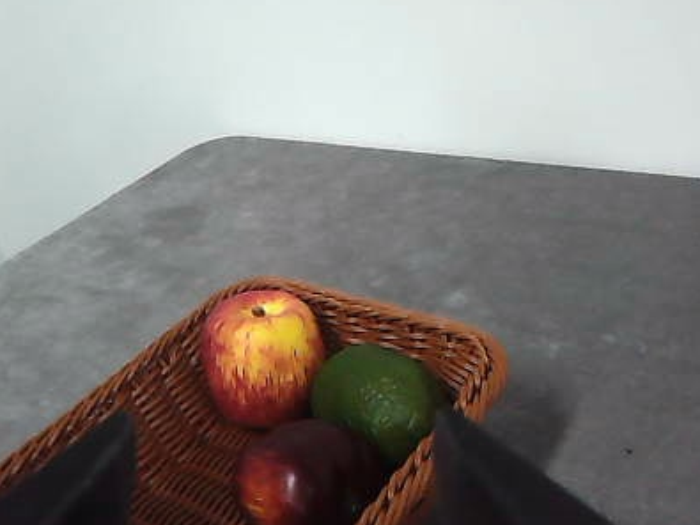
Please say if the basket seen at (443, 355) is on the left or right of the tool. right
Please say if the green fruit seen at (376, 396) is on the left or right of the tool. right
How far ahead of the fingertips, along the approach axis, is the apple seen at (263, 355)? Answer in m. about 0.266m
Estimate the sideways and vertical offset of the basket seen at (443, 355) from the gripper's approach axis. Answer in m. 0.083m right / 0.128m down
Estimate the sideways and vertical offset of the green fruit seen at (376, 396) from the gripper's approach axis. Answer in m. 0.046m right / 0.133m down
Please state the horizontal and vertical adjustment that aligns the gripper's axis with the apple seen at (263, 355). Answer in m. 0.009m left / 0.135m down
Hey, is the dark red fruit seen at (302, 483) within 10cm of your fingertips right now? no
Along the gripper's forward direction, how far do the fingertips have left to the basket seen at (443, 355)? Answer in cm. about 25.5cm
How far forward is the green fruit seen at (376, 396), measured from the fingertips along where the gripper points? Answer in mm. about 224mm
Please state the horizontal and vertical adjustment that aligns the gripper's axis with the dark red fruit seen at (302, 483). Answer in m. 0.009m right / 0.147m down
